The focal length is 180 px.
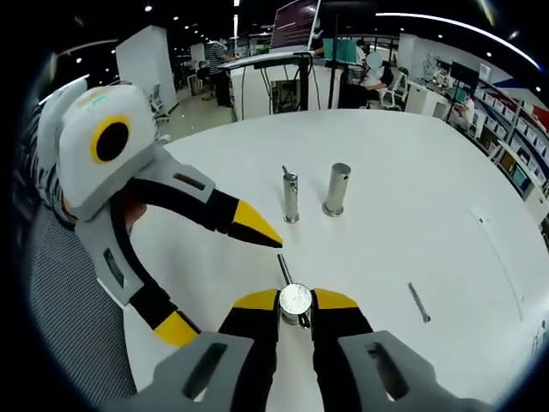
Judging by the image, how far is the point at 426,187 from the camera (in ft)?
0.80

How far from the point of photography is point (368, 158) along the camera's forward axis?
295 mm

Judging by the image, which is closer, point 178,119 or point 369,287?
point 369,287

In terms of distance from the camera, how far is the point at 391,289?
149 millimetres

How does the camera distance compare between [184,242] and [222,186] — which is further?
[222,186]

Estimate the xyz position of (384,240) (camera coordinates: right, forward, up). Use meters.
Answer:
(0.116, 0.187, -0.036)

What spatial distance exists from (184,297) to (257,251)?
95 millimetres

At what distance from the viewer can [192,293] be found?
15.4 centimetres

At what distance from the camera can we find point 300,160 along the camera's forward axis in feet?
0.95

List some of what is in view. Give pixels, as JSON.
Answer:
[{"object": "cotter pin", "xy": [283, 268]}]

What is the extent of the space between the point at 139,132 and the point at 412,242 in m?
0.28

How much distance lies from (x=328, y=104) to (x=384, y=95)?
3.097ft

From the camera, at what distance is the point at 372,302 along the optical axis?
0.14 metres

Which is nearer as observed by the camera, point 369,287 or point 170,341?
point 170,341

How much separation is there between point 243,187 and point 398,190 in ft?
0.77

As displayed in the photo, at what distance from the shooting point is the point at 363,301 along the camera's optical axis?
14.5cm

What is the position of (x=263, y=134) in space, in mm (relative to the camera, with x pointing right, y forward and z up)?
(-46, 361, 160)

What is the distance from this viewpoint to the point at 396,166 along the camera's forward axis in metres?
0.28
